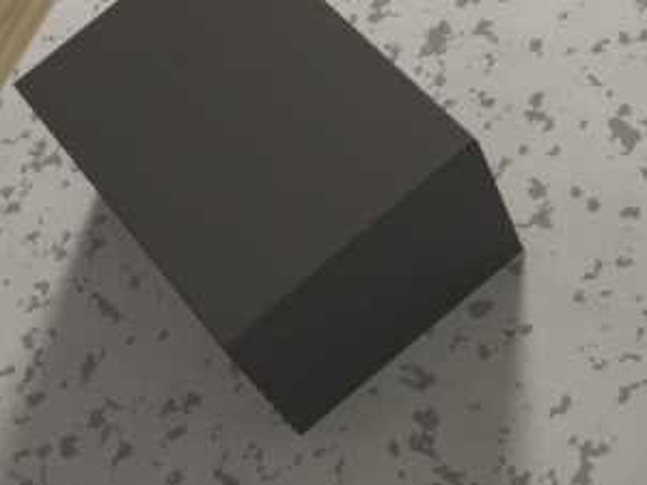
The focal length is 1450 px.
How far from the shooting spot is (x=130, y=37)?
1.551ft

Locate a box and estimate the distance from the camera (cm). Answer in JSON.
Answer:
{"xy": [274, 169], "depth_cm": 42.8}

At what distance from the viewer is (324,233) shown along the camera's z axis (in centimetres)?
41.2

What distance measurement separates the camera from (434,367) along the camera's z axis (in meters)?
0.457

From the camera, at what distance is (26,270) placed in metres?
0.528

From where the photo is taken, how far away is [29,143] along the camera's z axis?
0.557 m
